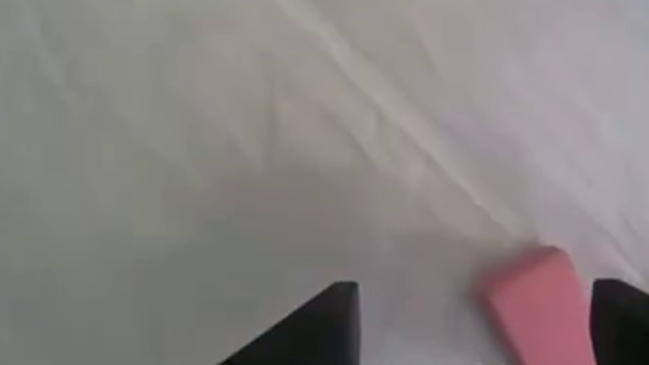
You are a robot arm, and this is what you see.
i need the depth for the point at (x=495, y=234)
172 mm.
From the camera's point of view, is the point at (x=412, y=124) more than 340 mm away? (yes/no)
No.
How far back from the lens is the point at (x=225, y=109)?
172 mm.
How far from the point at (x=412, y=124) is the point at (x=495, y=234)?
38 mm.
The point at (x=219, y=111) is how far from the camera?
172 mm.
